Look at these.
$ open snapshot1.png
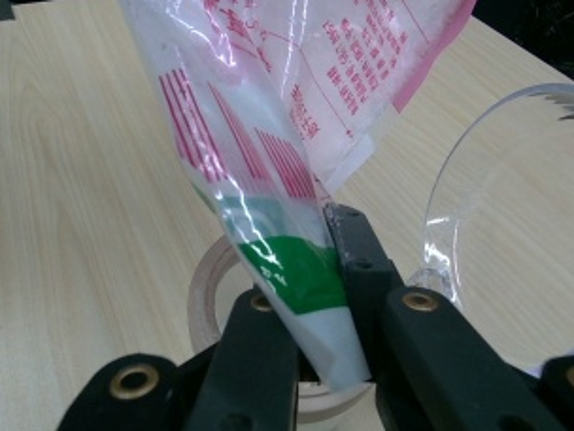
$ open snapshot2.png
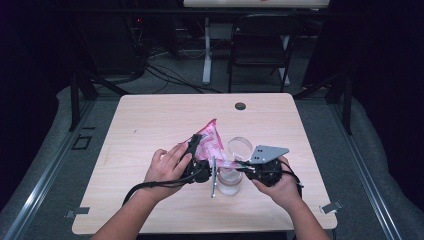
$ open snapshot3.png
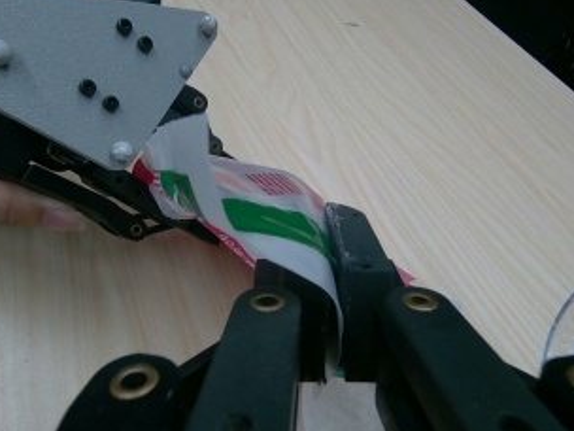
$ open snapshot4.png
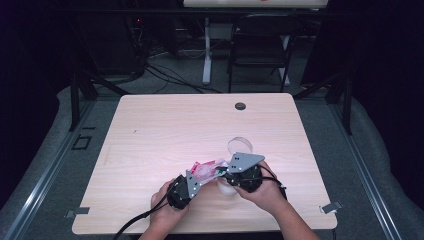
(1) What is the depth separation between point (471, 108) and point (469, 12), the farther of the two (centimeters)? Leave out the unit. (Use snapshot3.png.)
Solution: 14
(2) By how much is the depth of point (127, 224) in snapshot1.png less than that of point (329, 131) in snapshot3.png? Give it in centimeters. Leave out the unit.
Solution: 7
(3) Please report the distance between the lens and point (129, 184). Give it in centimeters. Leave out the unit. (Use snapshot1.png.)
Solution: 30
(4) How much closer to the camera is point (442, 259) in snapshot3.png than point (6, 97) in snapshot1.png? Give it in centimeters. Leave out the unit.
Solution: 5
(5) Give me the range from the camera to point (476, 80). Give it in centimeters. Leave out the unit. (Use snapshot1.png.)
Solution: 43
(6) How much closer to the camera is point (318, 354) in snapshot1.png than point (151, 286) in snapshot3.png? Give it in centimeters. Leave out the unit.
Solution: 17
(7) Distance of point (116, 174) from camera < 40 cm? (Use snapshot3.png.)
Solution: Yes
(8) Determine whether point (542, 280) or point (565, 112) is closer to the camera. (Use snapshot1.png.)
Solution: point (565, 112)
